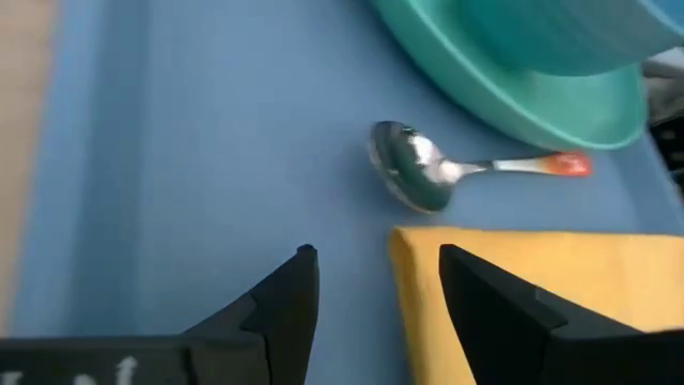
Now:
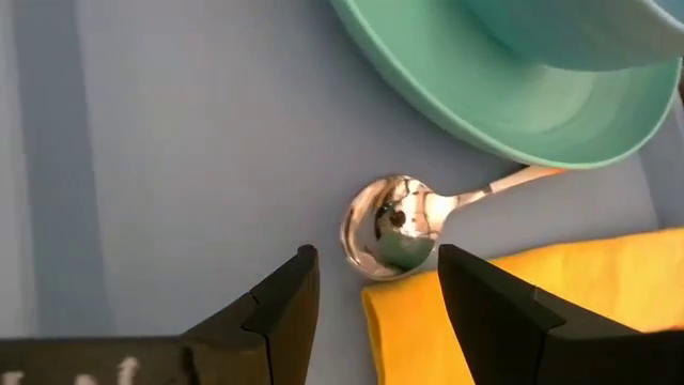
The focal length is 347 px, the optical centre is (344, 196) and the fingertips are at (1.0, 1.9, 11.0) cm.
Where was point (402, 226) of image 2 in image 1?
[424, 170]
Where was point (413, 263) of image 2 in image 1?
[436, 204]
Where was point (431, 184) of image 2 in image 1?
[443, 149]
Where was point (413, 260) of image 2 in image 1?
[436, 202]
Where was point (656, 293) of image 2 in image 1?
[656, 287]
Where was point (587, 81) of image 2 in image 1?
[565, 89]
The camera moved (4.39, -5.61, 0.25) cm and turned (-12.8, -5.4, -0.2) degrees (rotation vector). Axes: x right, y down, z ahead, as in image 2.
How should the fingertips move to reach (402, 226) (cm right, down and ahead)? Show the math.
Same point in image 1: (424, 170)
Lens distortion: small
Without the rotation = (424, 170) rotated by (12.8, 5.4, 0.2) degrees = (464, 88)
Parallax in y = 88 - 226 = -138 px
Pixels from centre = 88 - 196 = -108 px
Depth = (focal length * move down - pixels from centre * move ahead) / parallax = (347 * (-5.61) - (-108) * 0.25) / (-138) = (-1946.67 - (-27)) / (-138) = -1919.67 / (-138) = 13.9 cm
Right of the camera = (x - centre x) * depth / focal length = (402 - 344) * 13.9 / 347 = 2.3 cm
Down from the camera = (y - centre y) * depth / focal length = (226 - 196) * 13.9 / 347 = 1.2 cm
From the fingertips = (right, down, depth) - fingertips = (2.3, 1.2, 13.9) - (1.0, 1.9, 11.0) = (1.3, -0.7, 2.9) cm
Between the fingers? no
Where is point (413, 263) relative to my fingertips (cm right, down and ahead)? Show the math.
Same point in image 1: (436, 204)
Lens distortion: small
Without the rotation = (436, 204) rotated by (12.8, 5.4, 0.2) degrees = (475, 125)
Parallax in y = 125 - 263 = -138 px
Pixels from centre = 125 - 196 = -71 px
Depth = (focal length * move down - pixels from centre * move ahead) / parallax = (347 * (-5.61) - (-71) * 0.25) / (-138) = (-1946.67 - (-17.75)) / (-138) = -1928.92 / (-138) = 14.0 cm
Right of the camera = (x - centre x) * depth / focal length = (413 - 344) * 14.0 / 347 = 2.8 cm
Down from the camera = (y - centre y) * depth / focal length = (263 - 196) * 14.0 / 347 = 2.7 cm
From the fingertips = (right, down, depth) - fingertips = (2.8, 2.7, 14.0) - (1.0, 1.9, 11.0) = (1.8, 0.8, 3.0) cm
Between the fingers? no
